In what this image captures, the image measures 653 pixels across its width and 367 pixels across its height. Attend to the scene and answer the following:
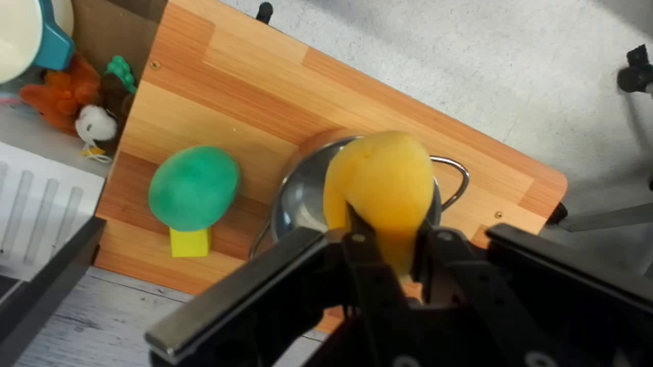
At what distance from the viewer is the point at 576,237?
110.6 cm

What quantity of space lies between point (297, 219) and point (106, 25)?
26.2 cm

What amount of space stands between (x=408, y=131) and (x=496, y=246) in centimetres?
21.8

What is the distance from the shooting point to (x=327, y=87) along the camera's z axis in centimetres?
30.7

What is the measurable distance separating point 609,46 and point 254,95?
104.4 centimetres

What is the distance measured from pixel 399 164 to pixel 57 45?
1.028 feet

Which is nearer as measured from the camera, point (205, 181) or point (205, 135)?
point (205, 181)

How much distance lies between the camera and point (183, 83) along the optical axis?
29.2cm

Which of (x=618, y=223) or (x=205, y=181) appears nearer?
(x=205, y=181)

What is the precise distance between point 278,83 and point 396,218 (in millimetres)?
195

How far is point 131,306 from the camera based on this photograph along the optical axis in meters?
0.333

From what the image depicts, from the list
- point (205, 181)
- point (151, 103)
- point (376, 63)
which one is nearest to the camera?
point (205, 181)

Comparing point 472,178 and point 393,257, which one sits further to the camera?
point 472,178

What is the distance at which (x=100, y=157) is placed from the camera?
332 mm

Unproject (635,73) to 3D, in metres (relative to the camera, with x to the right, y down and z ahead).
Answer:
(0.775, -0.276, 0.936)

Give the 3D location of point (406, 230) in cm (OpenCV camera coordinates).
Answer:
(3.1, 1.8, 14.2)

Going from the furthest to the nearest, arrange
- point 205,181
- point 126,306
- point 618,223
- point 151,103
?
point 618,223, point 126,306, point 151,103, point 205,181

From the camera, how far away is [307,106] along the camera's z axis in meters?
0.310

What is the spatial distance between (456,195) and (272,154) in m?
0.155

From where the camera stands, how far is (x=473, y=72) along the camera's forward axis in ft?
2.983

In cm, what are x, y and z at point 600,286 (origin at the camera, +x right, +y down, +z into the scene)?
(7.3, 2.7, 9.9)

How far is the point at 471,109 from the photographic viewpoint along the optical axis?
0.939 metres

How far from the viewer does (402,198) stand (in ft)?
0.463
